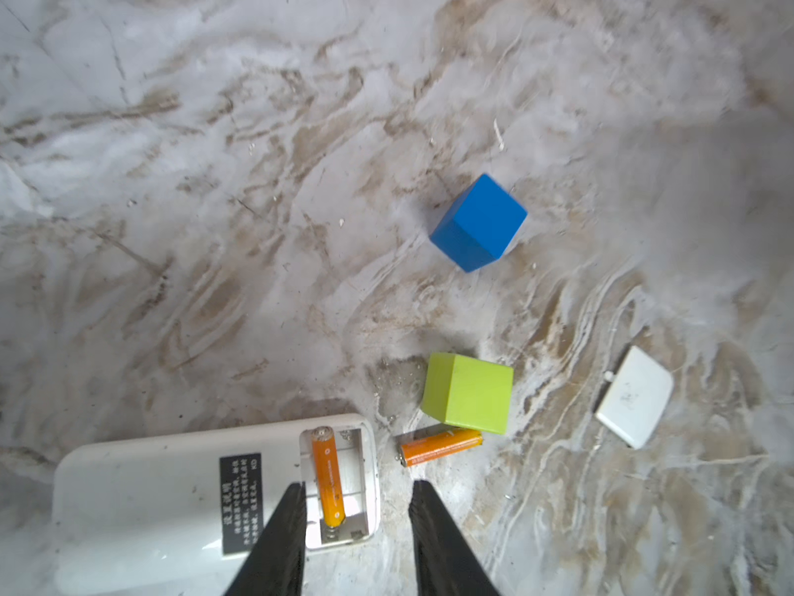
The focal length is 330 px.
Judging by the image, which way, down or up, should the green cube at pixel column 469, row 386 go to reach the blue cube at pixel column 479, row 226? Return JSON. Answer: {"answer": "up"}
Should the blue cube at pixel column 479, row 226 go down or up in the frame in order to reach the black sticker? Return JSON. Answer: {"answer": "down"}
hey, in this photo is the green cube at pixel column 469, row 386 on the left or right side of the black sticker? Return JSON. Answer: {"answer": "right"}
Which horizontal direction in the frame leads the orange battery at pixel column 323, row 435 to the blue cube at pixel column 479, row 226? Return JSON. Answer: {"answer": "right"}
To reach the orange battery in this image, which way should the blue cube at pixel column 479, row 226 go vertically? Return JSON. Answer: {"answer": "down"}
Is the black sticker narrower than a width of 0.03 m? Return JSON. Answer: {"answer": true}
